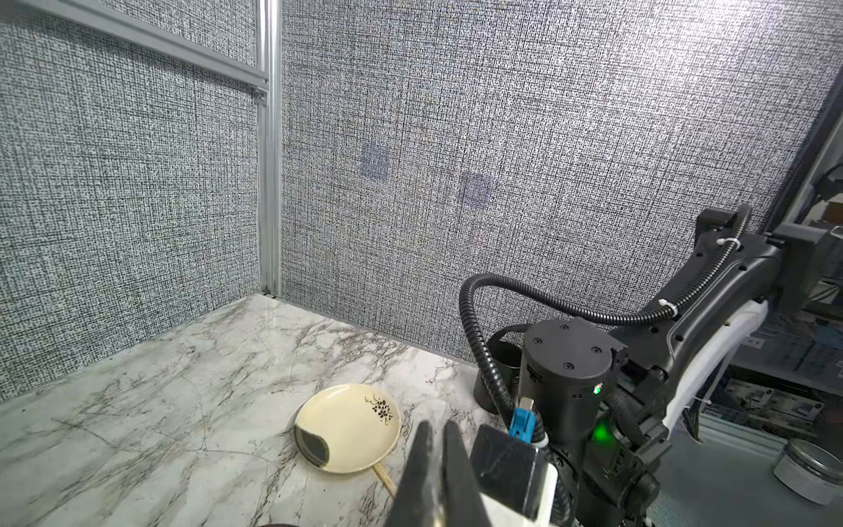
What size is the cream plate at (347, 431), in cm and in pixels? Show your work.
True size ≈ 14.4 cm
Edge pixels: (294, 428), (400, 428)
Size in pixels = 400 − 294 = 106 px
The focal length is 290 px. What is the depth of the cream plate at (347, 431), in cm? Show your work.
Distance = focal length × true size ÷ size in pixels = 290 × 14.4 ÷ 106 = 39.4 cm
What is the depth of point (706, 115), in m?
0.479
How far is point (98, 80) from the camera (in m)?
0.428
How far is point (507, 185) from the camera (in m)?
0.589
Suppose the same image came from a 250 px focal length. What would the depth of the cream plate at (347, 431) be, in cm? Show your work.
Distance = focal length × true size ÷ size in pixels = 250 × 14.4 ÷ 106 = 34.0 cm
